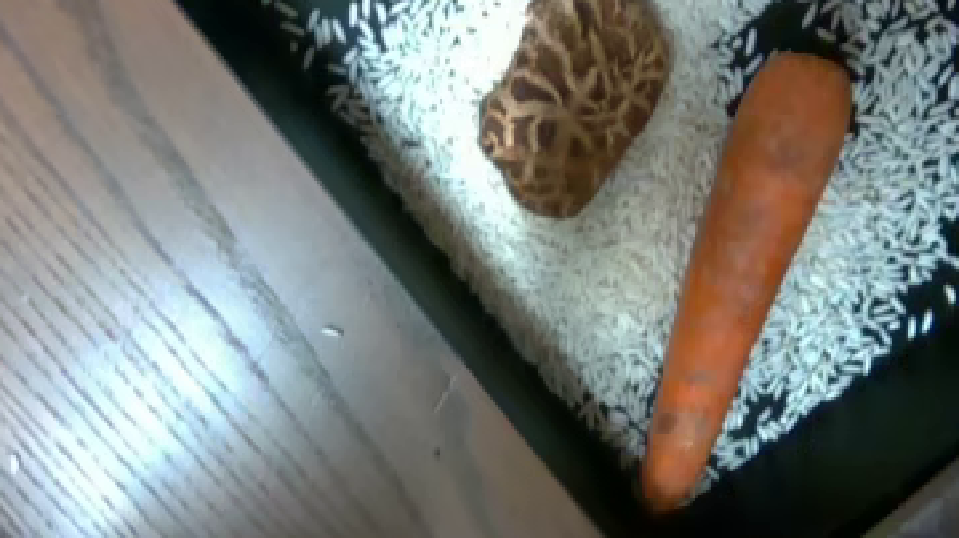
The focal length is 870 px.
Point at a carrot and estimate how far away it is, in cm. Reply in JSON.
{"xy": [792, 113], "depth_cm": 21.6}
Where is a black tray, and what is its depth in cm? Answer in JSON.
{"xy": [787, 510], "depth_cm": 25.0}
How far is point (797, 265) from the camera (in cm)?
25.3
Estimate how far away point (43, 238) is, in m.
0.251
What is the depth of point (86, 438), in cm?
26.4
